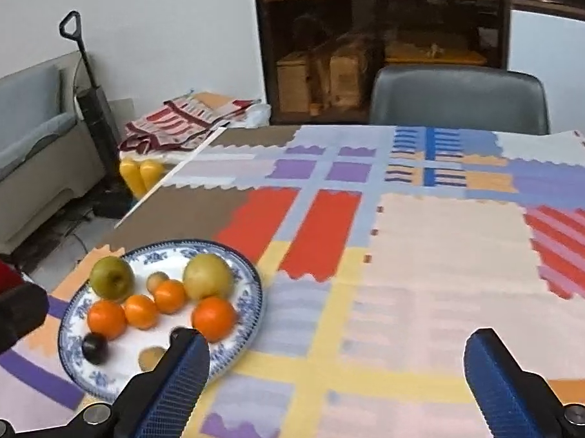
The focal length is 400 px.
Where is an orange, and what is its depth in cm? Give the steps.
Pixel: (214, 315)
Edges: (198, 302), (229, 332)
Size in the image = √((229 - 198)² + (332 - 302)²) = 43 px
Actual size ≈ 3.6 cm
Depth = focal length × actual size / size in the image = 400 × 3.6 / 43 = 33.5 cm
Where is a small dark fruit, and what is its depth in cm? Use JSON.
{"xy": [96, 348], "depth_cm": 29.0}
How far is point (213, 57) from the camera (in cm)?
164.4
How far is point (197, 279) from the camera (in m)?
0.342
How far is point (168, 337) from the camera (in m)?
0.330
